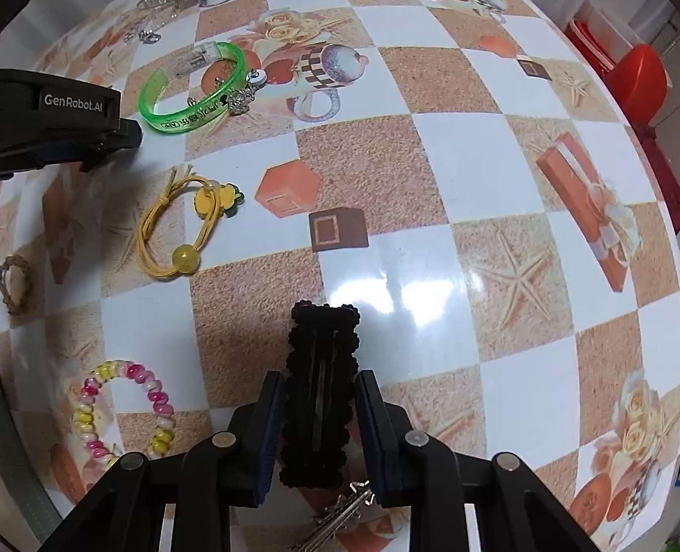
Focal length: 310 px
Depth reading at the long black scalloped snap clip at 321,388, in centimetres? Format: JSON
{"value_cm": 11}
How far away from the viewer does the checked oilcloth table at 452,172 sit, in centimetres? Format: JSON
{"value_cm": 15}
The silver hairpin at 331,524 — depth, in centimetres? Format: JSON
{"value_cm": 11}
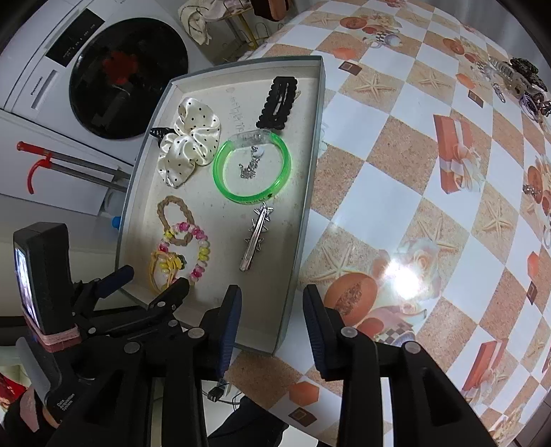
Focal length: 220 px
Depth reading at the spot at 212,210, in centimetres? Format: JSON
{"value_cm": 22}
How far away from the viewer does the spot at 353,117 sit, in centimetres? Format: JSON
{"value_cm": 20}
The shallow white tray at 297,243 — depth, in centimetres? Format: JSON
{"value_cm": 16}
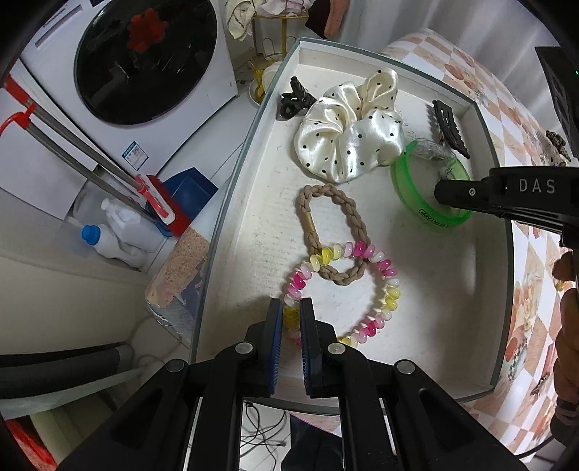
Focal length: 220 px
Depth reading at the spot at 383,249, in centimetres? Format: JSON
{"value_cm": 14}
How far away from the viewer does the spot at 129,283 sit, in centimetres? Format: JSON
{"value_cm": 54}
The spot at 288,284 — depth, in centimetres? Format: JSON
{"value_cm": 14}
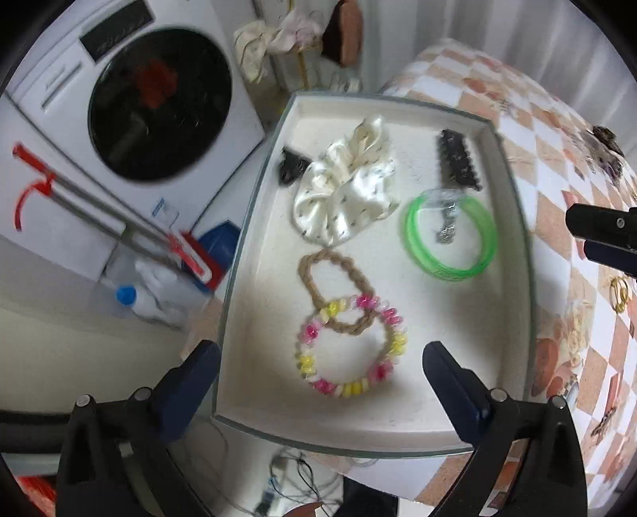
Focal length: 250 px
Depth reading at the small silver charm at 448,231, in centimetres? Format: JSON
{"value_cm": 18}
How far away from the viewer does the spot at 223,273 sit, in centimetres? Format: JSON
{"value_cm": 71}
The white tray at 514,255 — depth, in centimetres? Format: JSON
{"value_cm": 15}
